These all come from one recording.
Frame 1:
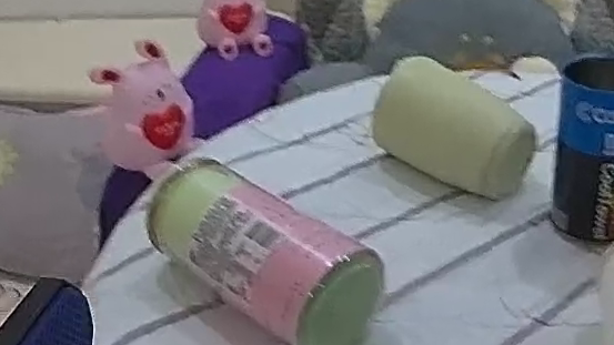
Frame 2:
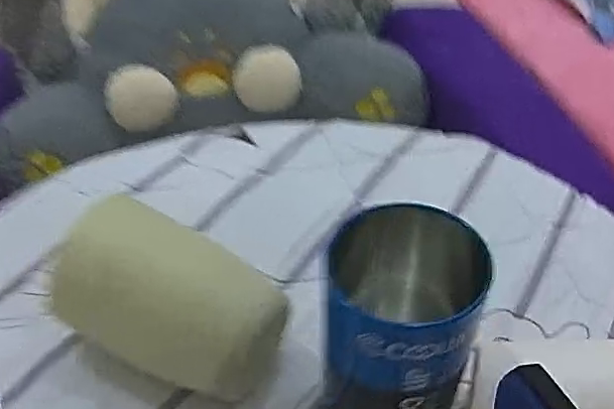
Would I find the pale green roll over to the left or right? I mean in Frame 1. right
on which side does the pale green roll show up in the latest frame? left
